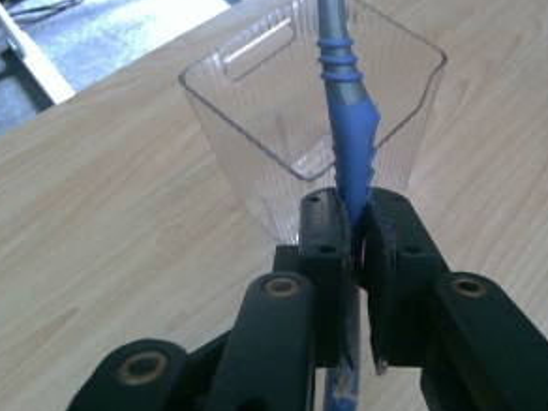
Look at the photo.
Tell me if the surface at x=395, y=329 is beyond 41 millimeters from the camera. Yes
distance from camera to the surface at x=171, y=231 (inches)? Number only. 11.6
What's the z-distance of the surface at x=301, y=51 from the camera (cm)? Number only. 25.4
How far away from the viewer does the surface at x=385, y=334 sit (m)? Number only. 0.079
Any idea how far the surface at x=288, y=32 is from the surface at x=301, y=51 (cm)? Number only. 1.9
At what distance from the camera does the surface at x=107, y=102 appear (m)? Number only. 0.381
